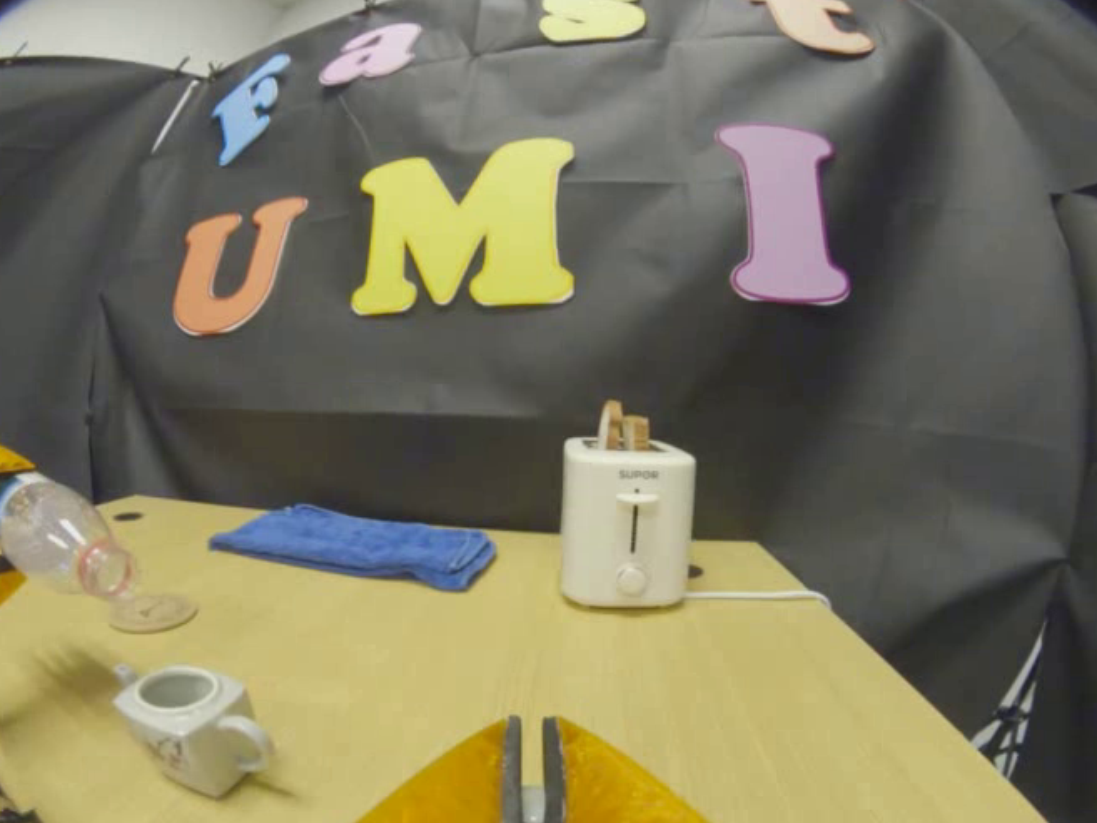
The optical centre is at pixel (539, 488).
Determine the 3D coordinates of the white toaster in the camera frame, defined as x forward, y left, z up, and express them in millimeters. (486, -80, 4)
